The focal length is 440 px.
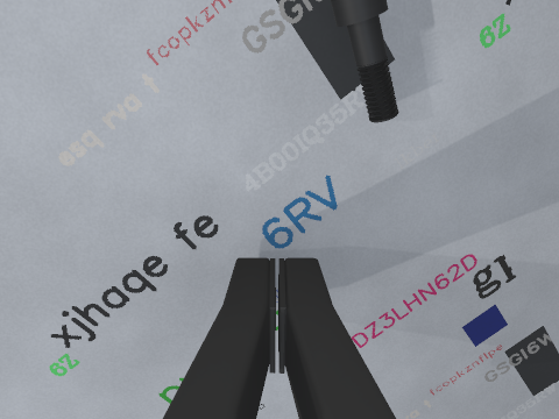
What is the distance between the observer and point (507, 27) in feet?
0.408

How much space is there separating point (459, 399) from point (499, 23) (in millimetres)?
142

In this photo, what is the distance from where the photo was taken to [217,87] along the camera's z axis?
0.370 feet

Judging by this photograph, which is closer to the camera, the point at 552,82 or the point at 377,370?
the point at 552,82

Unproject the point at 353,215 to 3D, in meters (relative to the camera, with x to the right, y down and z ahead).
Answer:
(0.023, 0.002, 0.138)

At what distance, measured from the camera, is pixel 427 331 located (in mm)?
165

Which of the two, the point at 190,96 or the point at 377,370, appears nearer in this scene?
the point at 190,96

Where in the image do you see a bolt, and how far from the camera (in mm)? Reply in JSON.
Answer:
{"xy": [369, 54], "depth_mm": 109}

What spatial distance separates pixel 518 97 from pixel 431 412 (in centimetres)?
12.6

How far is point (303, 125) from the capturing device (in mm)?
122

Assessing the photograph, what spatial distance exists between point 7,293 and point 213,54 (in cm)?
8.8

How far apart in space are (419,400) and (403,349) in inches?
1.17

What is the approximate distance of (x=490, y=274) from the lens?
0.525 ft

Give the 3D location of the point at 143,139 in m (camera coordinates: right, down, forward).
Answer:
(-0.035, -0.018, 0.114)

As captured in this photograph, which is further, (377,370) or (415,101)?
(377,370)

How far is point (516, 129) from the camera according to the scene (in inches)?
5.45

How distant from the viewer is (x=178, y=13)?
4.09 inches

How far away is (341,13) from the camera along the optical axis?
0.104 m
